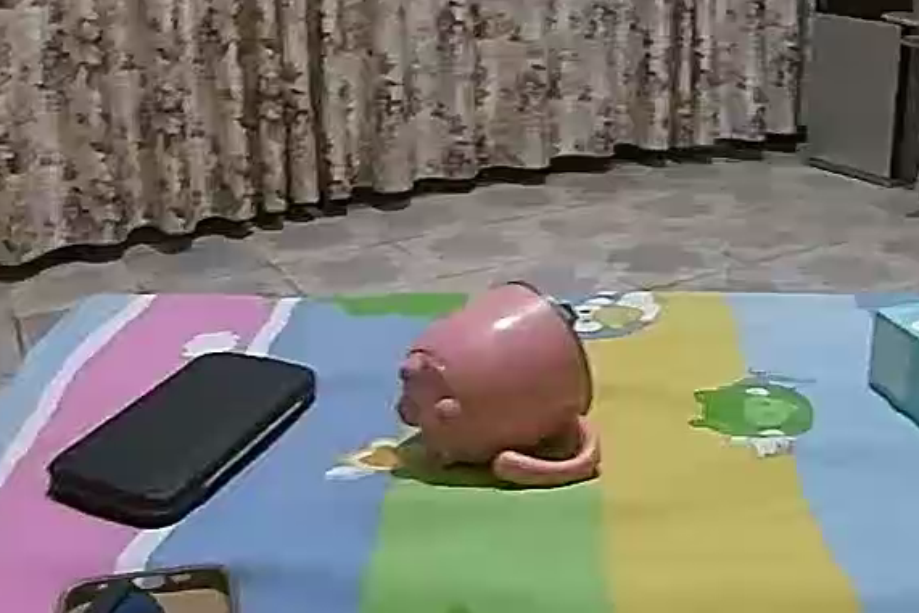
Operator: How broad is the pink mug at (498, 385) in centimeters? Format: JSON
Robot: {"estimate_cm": 9.1}
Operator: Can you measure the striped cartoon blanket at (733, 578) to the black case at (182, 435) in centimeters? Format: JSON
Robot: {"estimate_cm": 27.4}
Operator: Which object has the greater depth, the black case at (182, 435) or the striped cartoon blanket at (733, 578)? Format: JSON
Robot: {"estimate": "black case"}
